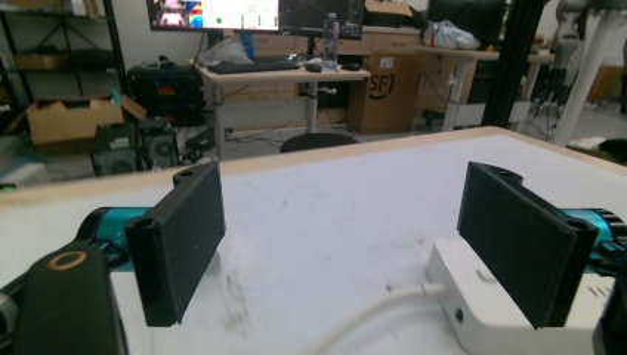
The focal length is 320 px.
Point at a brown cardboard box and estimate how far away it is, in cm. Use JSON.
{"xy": [382, 99], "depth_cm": 270.0}
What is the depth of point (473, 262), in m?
0.244
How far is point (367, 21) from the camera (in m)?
2.668
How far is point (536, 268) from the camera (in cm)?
7.2
